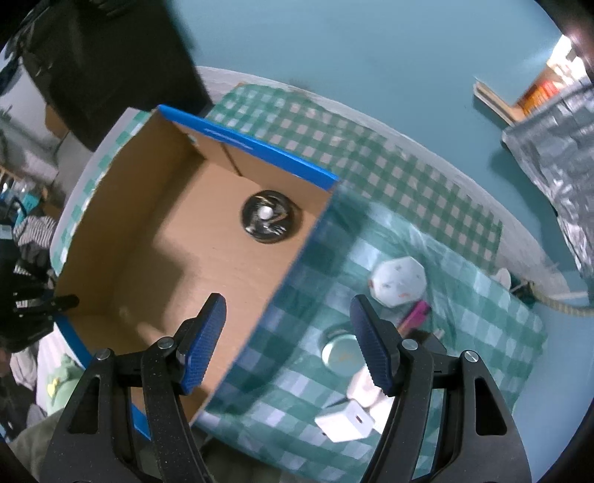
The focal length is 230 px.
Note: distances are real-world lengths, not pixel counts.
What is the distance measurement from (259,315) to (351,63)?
25.26 inches

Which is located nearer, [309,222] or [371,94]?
[309,222]

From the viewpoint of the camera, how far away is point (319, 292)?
0.262m

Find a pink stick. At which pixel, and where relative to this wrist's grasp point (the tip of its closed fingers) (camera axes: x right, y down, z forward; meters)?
(414,316), offset (0.153, 0.056, 0.108)

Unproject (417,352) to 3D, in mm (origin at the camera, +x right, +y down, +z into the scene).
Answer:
(48, 41, 67)

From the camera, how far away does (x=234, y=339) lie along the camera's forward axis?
0.836 feet

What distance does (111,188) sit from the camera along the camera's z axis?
207 millimetres

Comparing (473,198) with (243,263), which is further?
(473,198)

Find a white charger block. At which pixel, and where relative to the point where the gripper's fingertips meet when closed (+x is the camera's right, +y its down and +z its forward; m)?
(345, 424), offset (0.061, 0.163, 0.054)

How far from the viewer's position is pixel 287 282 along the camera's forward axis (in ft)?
0.873

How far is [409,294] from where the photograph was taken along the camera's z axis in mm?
233

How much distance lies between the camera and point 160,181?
0.915 feet

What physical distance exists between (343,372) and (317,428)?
5.03 inches

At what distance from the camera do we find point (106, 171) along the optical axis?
190mm

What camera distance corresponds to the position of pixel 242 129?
0.724 m

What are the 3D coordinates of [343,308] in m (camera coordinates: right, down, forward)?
(0.066, 0.080, 0.256)

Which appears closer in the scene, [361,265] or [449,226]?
[361,265]

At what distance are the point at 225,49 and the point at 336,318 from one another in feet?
3.016

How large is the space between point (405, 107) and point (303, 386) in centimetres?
69.3
